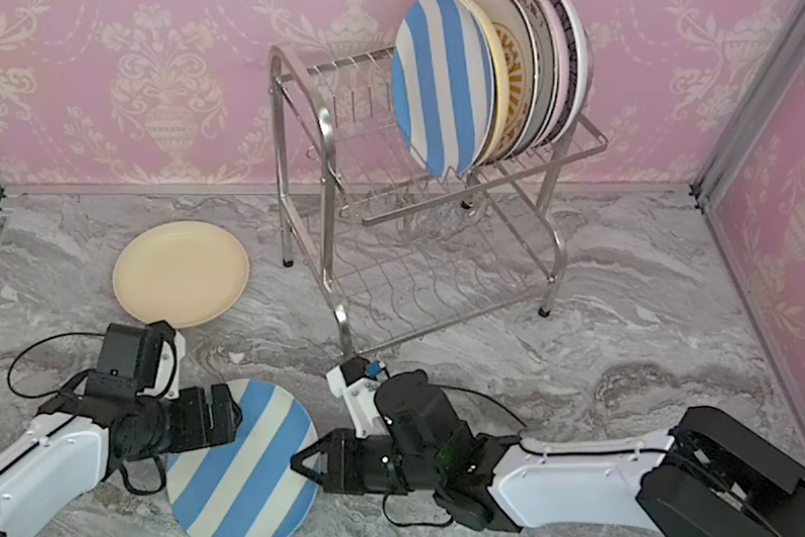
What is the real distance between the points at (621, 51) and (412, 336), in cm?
51.1
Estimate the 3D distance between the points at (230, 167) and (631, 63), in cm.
63.3
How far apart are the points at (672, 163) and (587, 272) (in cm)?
28.2
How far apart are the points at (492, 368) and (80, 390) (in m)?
0.559
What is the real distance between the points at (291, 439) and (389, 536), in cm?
16.1
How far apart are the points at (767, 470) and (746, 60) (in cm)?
79.2
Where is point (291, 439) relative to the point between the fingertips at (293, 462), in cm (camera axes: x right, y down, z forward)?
-0.3, -2.3, 1.7
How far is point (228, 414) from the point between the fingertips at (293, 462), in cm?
10.3
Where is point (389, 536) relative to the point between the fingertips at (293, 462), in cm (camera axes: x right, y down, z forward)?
11.3, 8.9, 1.0
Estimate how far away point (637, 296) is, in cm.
110.1
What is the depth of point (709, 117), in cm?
116.7
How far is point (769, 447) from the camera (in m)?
0.509
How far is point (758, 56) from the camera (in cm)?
107.7
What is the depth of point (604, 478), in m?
0.551
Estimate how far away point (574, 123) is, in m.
0.828
